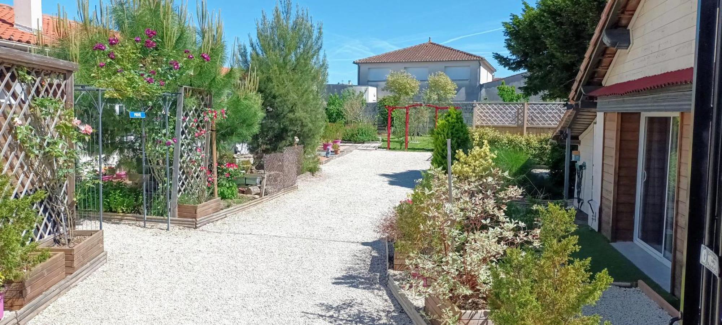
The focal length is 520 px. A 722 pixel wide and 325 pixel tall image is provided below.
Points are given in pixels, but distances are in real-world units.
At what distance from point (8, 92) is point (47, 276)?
183cm

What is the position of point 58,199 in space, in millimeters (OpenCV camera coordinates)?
(-3292, 399, 5648)

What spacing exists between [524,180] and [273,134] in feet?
21.2

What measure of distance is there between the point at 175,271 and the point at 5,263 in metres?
2.15

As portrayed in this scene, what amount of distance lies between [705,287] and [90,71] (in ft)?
28.8

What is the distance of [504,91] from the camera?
3703 centimetres

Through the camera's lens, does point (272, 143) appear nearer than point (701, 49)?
No

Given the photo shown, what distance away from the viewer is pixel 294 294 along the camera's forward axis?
5.41 metres

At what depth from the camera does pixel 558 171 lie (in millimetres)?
12164

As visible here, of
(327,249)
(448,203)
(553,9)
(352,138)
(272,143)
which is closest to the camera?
(448,203)

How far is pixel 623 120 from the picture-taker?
23.4 ft

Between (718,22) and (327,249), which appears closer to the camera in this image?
(718,22)

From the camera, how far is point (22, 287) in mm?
4539

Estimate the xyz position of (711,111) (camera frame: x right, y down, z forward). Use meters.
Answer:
(1.24, -0.18, 1.83)

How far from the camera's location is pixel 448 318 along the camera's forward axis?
12.4 ft

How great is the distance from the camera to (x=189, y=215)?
8461 millimetres

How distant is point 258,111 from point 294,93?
9.29 ft

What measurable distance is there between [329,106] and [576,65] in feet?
60.5

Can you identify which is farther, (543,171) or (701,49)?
(543,171)

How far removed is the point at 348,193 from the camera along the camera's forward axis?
1248 cm

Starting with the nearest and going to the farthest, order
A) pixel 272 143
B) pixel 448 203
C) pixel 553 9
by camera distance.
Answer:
pixel 448 203
pixel 553 9
pixel 272 143

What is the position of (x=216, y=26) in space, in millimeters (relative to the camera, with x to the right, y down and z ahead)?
(-2632, -2481, 9445)

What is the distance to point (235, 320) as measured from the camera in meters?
4.71
